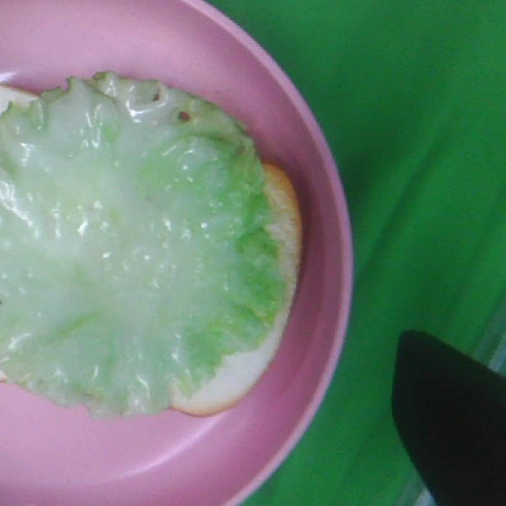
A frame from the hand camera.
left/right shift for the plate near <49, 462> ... Left: 5 centimetres
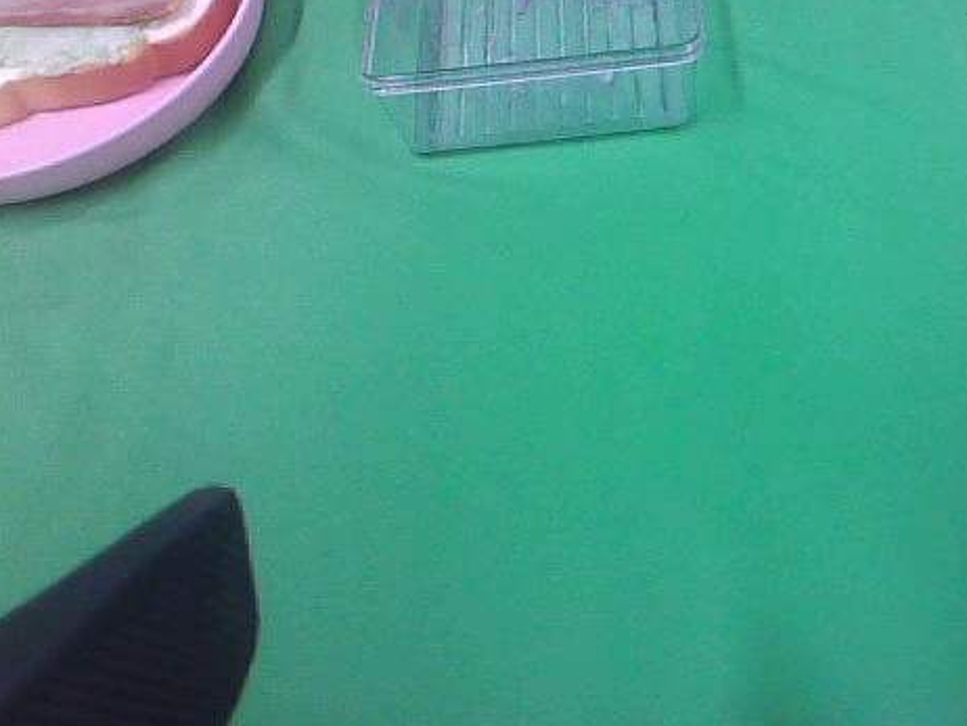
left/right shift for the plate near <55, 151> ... Left: 24 centimetres
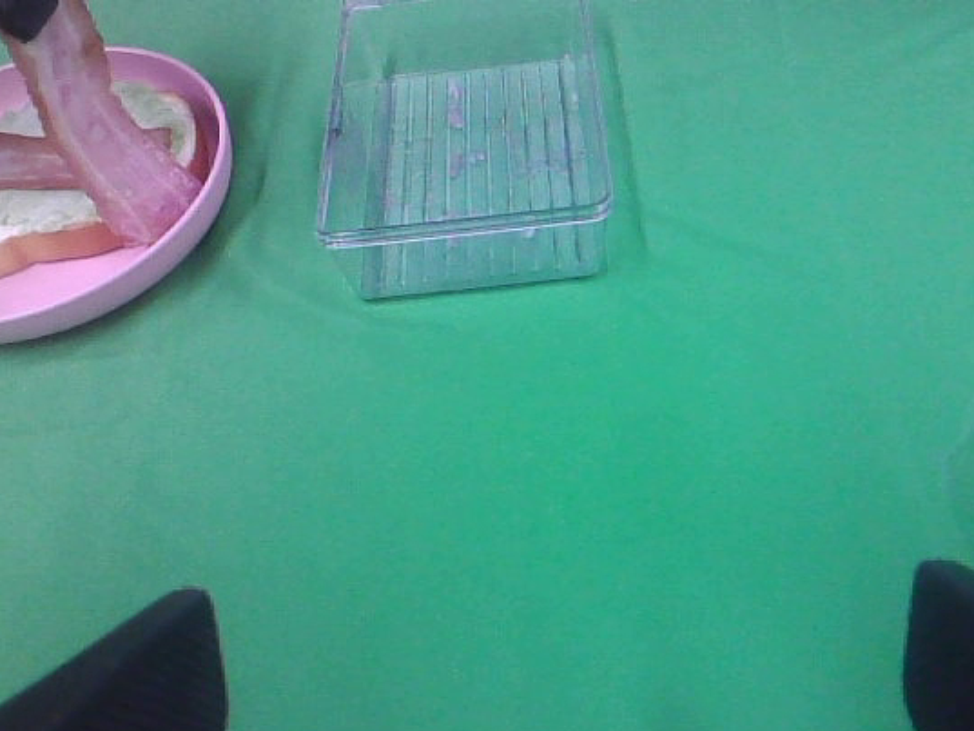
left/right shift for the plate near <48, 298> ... Left: 24 centimetres
